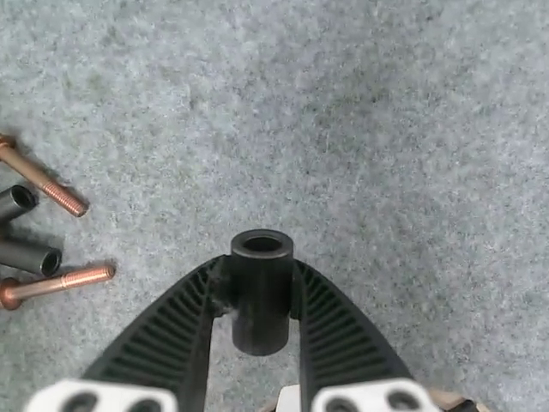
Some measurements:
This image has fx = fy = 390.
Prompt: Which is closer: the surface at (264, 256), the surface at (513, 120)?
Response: the surface at (264, 256)

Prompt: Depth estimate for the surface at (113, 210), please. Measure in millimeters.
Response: 246 mm

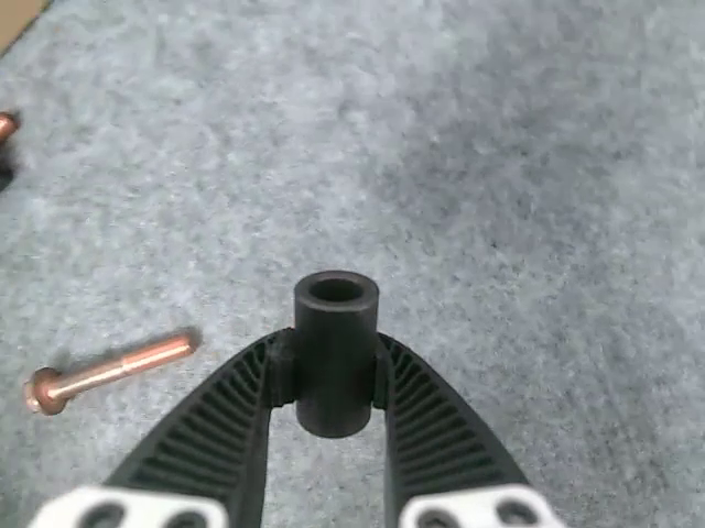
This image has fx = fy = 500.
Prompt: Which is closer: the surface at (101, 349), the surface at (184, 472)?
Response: the surface at (184, 472)

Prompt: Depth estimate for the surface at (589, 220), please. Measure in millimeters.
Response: 195 mm

